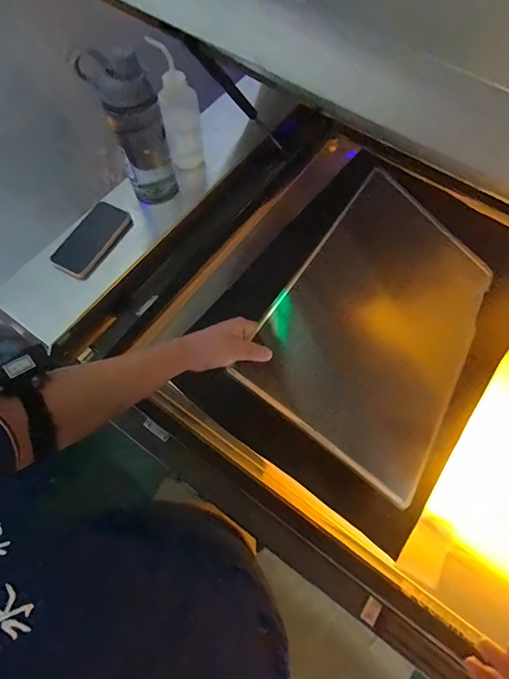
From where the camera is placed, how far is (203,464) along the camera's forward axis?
2.086 ft

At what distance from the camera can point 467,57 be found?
2.425ft

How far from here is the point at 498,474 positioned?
863mm

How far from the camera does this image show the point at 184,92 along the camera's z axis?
2.184 ft

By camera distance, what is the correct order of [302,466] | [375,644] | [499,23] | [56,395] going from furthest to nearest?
[375,644] → [499,23] → [302,466] → [56,395]

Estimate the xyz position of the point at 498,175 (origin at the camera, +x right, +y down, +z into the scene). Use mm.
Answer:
(527, -356, 813)

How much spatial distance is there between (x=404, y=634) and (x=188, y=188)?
835 mm

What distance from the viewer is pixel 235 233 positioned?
779mm

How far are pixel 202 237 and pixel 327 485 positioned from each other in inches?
20.43

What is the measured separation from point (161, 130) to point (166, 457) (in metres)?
0.577

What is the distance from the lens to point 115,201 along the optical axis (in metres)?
0.726

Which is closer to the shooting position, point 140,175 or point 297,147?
point 140,175

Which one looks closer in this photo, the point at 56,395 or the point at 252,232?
the point at 56,395

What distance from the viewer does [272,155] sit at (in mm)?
839

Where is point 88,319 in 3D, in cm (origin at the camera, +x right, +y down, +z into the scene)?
(-29.7, -3.6, 67.0)

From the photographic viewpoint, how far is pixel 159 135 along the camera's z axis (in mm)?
686

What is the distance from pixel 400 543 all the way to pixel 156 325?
1.767ft

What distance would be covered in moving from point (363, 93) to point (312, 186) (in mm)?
222

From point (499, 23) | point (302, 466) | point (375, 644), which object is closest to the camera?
point (302, 466)

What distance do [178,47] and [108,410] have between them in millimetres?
664

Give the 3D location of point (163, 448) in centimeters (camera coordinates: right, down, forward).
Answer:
(-14.7, 17.6, 61.0)

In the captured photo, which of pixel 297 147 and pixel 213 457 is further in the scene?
pixel 297 147

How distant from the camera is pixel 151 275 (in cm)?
72.6
